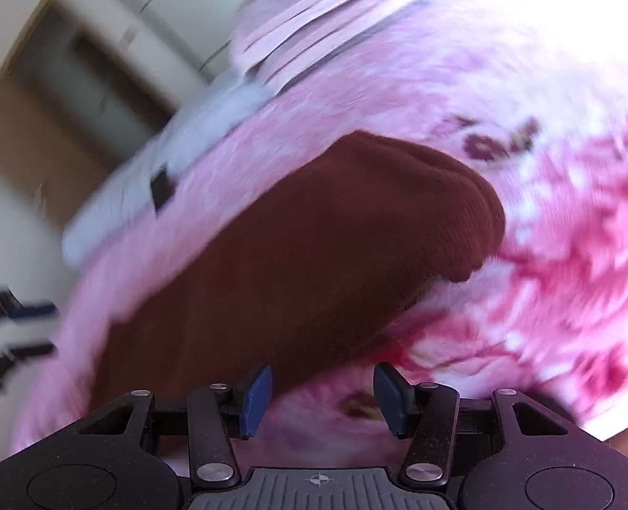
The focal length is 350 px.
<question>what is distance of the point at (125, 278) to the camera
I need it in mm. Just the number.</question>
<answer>688</answer>
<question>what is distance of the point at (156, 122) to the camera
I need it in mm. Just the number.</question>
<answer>2833</answer>
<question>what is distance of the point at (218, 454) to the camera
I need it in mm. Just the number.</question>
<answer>62</answer>
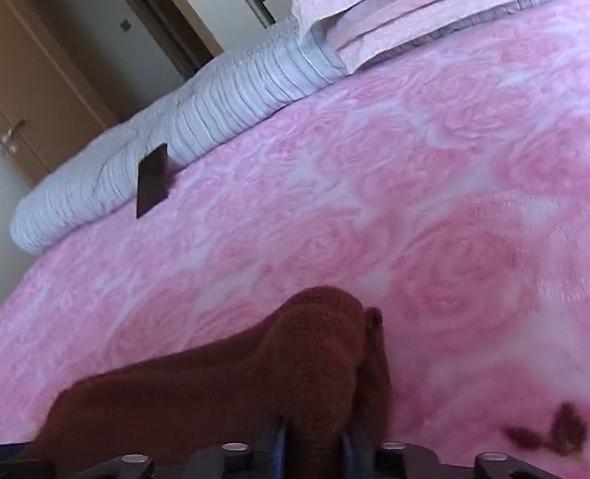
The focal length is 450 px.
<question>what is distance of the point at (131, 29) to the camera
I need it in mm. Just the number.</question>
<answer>2797</answer>
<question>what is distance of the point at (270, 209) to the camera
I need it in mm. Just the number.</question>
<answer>470</answer>
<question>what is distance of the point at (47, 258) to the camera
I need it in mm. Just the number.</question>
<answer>985</answer>
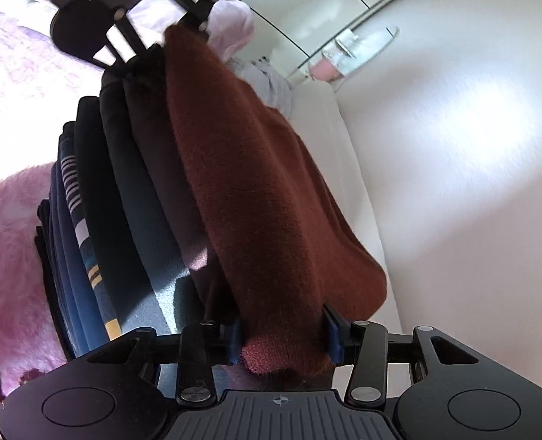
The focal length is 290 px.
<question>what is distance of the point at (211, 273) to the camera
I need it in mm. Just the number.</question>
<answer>130</answer>
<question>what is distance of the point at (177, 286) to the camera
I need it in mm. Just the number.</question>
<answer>161</answer>
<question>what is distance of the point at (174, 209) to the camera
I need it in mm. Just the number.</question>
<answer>168</answer>
